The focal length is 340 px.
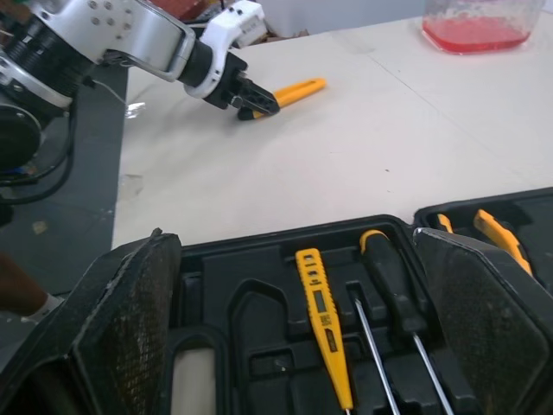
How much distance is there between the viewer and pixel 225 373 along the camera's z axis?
0.201 m

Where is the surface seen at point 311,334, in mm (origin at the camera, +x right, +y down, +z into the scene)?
(22, 82, 219)

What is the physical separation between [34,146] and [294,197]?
0.239 meters

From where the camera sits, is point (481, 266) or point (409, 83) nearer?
point (481, 266)

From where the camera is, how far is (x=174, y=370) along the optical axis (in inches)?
8.62

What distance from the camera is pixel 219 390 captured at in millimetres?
194

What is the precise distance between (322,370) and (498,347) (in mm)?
153

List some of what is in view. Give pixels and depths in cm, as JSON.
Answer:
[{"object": "screwdrivers", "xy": [394, 290], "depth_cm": 22.4}]

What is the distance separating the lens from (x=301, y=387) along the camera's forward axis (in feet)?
0.634

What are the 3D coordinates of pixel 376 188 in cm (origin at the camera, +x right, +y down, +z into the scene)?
(9.6, -1.8, 33.0)

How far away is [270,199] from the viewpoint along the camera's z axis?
1.091ft

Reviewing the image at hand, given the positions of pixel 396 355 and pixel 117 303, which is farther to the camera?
pixel 396 355

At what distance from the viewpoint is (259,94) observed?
0.411 metres

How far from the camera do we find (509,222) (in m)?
0.264

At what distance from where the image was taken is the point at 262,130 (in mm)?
411

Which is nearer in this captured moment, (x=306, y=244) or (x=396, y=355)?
(x=396, y=355)

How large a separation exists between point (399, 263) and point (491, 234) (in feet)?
0.265

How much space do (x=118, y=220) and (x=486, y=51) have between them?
58.3 centimetres
